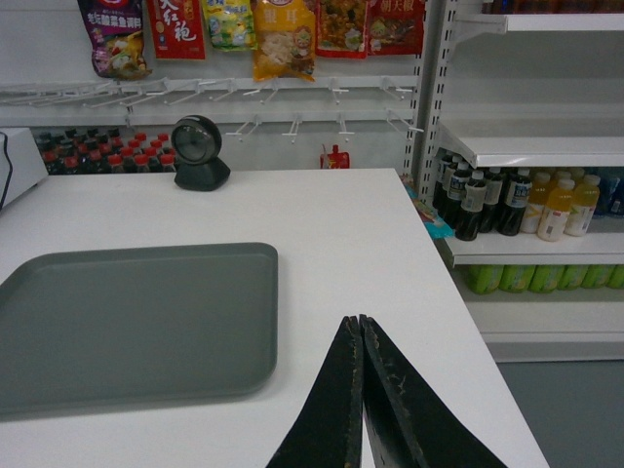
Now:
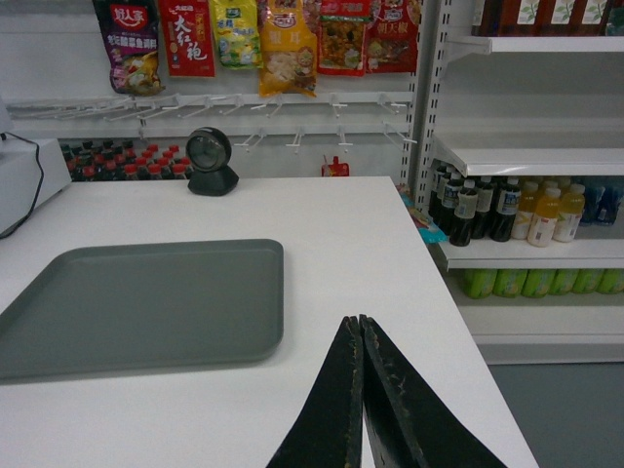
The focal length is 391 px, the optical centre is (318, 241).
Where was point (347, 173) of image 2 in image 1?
[347, 162]
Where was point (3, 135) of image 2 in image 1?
out of view
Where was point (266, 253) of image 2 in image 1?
[259, 258]
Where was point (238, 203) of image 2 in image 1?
[229, 199]
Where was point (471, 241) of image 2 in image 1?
[478, 235]
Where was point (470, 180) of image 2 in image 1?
[479, 171]
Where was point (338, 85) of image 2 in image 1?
[338, 68]
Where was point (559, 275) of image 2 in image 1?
[568, 270]
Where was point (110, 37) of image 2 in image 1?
[90, 15]
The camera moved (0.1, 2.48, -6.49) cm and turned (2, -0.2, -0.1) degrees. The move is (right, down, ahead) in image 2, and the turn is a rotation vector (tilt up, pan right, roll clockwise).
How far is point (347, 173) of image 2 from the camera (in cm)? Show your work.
Match in image 1: (347, 162)
Lens distortion: small
With the camera's turn undone = (347, 162) rotated by (-2, 0.2, 0.1) degrees = (348, 176)
Parallax in y = 176 - 173 = 3 px, too small to triangulate
Depth ≈ 131.7 cm
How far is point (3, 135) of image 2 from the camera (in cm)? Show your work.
Match in image 1: out of view, so can't triangulate
Depth ≈ 75.6 cm
